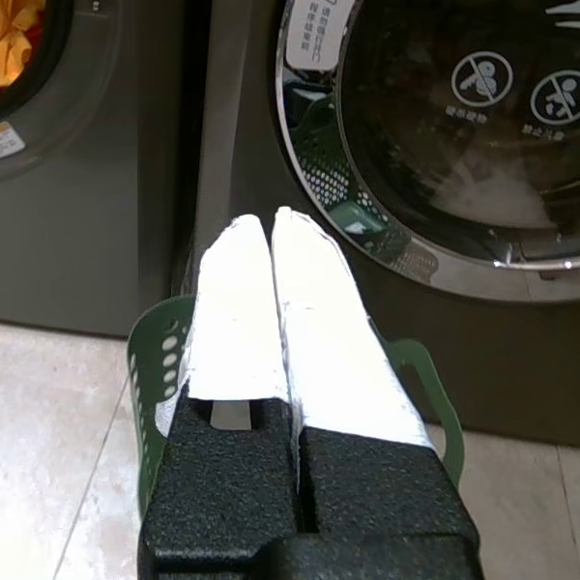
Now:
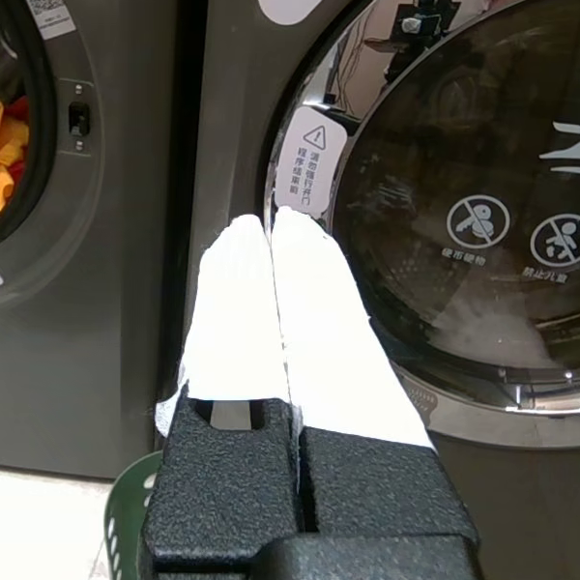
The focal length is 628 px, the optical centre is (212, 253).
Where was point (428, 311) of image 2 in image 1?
[434, 177]
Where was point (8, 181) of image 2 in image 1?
[26, 45]
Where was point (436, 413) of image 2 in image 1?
[436, 275]
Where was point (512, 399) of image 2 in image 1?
[502, 257]
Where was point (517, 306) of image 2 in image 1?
[519, 170]
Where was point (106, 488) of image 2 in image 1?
[125, 346]
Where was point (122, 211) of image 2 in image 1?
[139, 72]
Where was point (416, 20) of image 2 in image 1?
out of view
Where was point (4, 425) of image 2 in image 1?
[29, 286]
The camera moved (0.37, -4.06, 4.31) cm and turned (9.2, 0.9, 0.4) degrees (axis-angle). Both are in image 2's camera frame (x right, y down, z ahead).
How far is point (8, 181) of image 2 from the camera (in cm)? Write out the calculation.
In image 1: (26, 45)
Lens distortion: small
With the camera's turn undone = (26, 45) rotated by (-9.2, -0.9, -0.4) degrees = (22, 153)
Shift in y = 153 - 181 = -28 px
Pixels from centre = 153 - 253 = -100 px
Depth = (focal length * move down - pixels from centre * move ahead) / shift = (628 * (-4.06) - (-100) * 4.31) / (-28) = (-2549.68 - (-431)) / (-28) = -2118.68 / (-28) = 75.7 cm
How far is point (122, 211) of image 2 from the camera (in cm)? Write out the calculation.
In image 1: (139, 72)
Lens distortion: small
With the camera's turn undone = (139, 72) rotated by (-9.2, -0.9, -0.4) degrees = (131, 178)
Shift in y = 178 - 211 = -33 px
Pixels from centre = 178 - 253 = -75 px
Depth = (focal length * move down - pixels from centre * move ahead) / shift = (628 * (-4.06) - (-75) * 4.31) / (-33) = (-2549.68 - (-323.25)) / (-33) = -2226.43 / (-33) = 67.5 cm
